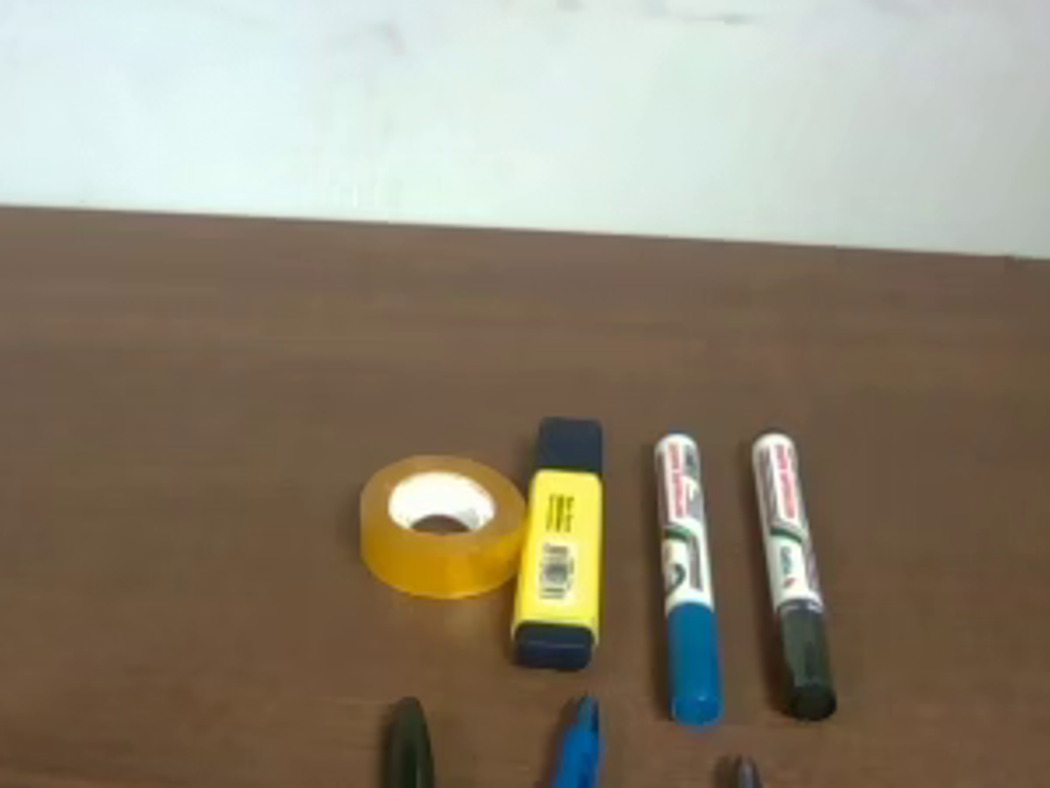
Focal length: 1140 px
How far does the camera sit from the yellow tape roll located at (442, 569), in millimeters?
367mm
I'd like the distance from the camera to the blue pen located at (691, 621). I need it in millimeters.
345mm
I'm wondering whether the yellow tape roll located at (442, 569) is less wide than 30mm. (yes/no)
No
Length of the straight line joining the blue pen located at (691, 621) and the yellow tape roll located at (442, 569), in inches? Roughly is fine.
3in
